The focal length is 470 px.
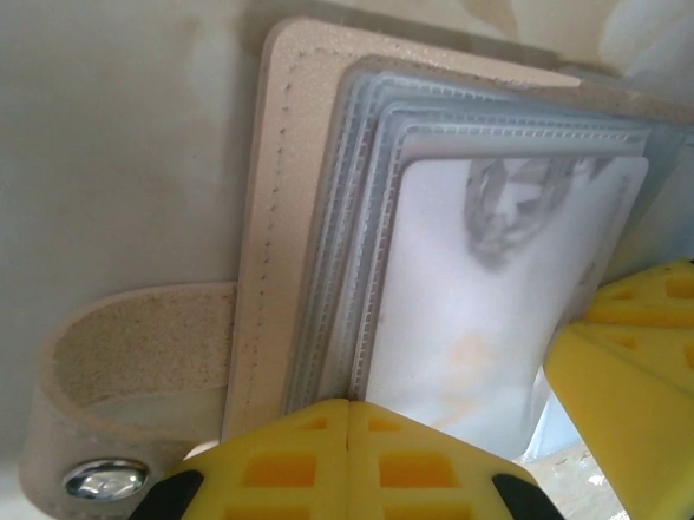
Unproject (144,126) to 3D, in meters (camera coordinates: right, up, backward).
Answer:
(-0.027, 0.018, -0.061)

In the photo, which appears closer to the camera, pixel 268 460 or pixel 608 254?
pixel 268 460

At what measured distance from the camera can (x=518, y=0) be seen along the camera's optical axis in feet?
0.252

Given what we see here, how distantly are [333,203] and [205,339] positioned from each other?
3.2 centimetres

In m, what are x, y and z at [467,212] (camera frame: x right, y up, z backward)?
(0.021, 0.008, -0.079)

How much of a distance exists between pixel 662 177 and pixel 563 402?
2.21 inches

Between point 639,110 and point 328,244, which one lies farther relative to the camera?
point 639,110

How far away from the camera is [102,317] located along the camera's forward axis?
0.229 ft

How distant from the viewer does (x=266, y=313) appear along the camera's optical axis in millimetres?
77

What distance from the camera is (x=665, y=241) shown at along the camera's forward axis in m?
0.119

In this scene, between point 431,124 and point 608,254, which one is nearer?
point 431,124

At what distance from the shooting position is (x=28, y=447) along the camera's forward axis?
6.4cm

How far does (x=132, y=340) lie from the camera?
0.074 m

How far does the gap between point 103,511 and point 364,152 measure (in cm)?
6.2

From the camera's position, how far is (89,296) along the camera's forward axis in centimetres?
6.8

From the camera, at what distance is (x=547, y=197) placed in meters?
0.085

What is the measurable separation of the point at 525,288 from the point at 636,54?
53 mm

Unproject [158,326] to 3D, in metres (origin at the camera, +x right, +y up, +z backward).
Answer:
(-0.030, -0.011, -0.074)

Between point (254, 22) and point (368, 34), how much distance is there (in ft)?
0.054

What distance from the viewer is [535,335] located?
104mm

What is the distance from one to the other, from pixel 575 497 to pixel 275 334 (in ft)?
0.610
